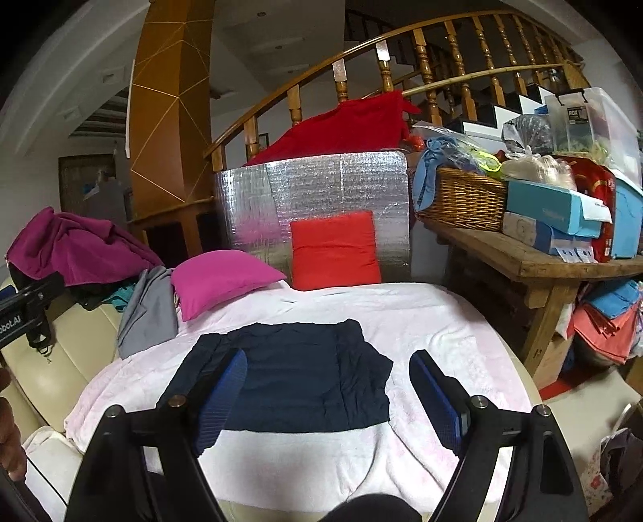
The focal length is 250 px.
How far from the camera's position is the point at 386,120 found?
1.007 m

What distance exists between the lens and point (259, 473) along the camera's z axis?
12.55 inches

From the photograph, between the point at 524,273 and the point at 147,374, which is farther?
the point at 147,374

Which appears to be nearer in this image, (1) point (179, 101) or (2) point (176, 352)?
(2) point (176, 352)

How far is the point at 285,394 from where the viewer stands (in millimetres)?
439

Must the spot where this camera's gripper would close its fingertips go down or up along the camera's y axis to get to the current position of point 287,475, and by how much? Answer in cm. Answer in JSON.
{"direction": "down", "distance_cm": 29.0}

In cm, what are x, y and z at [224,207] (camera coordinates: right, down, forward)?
(-54.5, -39.7, 120.9)

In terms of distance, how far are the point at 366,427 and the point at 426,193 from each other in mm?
752

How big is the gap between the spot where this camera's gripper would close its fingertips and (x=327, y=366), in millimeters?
408

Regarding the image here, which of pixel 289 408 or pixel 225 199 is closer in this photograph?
pixel 289 408

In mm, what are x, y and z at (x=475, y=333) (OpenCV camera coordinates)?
(447, 155, 626)

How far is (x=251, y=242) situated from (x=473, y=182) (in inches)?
43.18

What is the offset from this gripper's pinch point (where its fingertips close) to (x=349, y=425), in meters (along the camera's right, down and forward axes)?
(0.041, 0.223, 0.258)

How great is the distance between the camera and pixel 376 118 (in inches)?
39.98

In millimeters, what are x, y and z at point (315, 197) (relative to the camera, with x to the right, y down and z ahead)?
(-48, -419, 1192)

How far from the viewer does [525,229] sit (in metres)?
0.567

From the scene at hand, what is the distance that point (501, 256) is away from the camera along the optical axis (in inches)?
20.25

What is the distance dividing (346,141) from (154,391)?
127.8 cm

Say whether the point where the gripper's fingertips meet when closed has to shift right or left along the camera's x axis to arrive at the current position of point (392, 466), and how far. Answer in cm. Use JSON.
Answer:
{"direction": "right", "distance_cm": 10.9}

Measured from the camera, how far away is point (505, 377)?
438mm

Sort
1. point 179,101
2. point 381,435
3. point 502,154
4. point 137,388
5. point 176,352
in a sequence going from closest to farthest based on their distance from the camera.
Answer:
1. point 381,435
2. point 137,388
3. point 176,352
4. point 179,101
5. point 502,154

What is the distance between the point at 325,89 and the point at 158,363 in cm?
458.5

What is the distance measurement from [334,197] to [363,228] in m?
0.215

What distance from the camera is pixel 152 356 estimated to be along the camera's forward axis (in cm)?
64.8

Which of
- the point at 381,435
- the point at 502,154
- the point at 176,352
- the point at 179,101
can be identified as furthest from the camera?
the point at 502,154

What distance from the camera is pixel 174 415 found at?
64 mm

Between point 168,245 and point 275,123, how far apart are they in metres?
3.879
